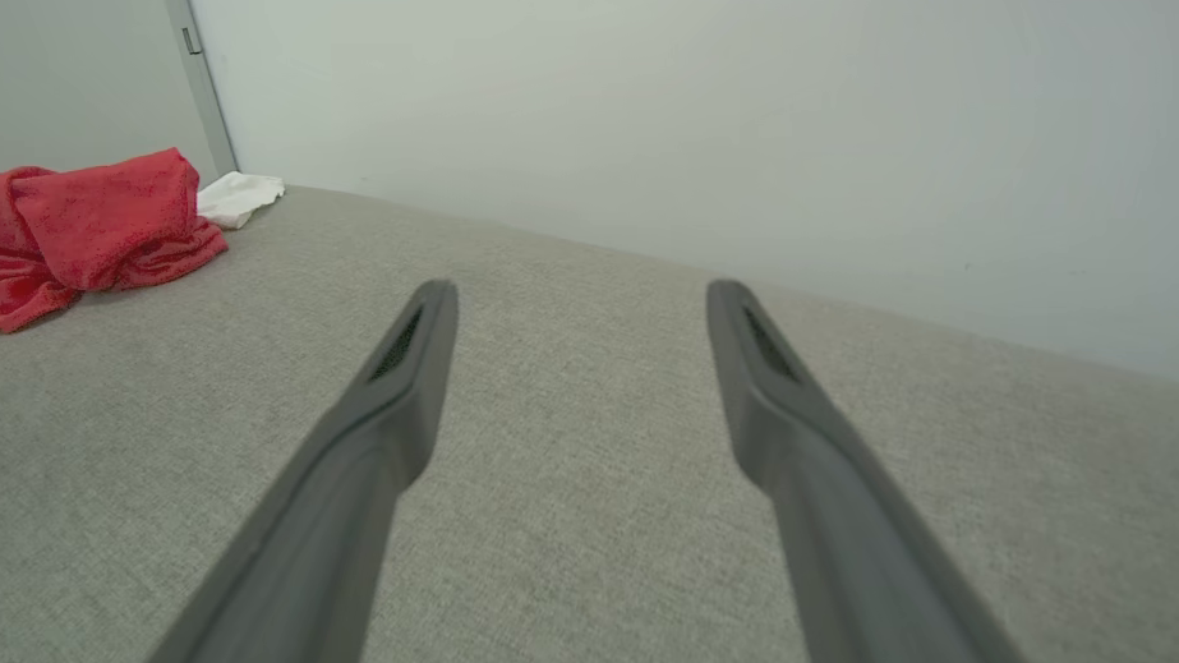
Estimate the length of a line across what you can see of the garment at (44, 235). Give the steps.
Physical size ≈ 8.6 cm
Endpoints: (24, 168), (66, 306)
Size in the image = √((66 − 24)² + (306 − 168)²) = 144 px
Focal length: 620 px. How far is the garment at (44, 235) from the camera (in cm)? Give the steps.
Distance = focal length × physical size ÷ size in the image = 620 × 8.6 ÷ 144 = 37.0 cm
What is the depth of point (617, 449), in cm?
25.6
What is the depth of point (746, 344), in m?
0.090
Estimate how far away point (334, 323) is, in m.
0.346
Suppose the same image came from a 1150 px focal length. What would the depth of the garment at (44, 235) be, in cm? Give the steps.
Distance = focal length × physical size ÷ size in the image = 1150 × 8.6 ÷ 144 = 68.7 cm
